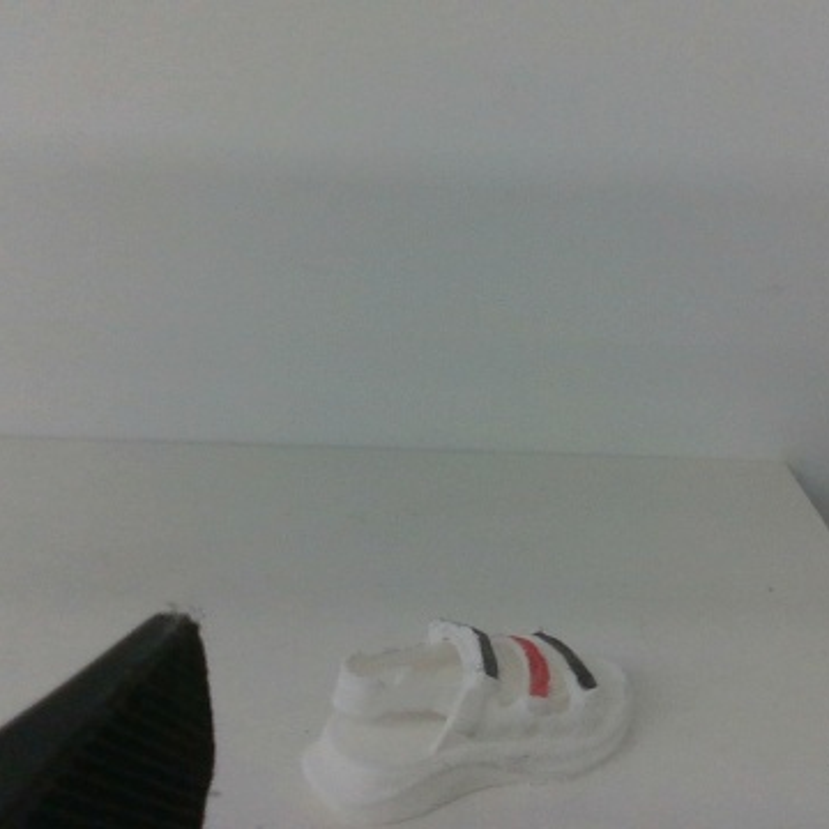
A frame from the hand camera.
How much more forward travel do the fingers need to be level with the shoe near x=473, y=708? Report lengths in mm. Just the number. 230
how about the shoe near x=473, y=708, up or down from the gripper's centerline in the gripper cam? down
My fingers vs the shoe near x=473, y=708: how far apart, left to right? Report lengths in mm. 6 left
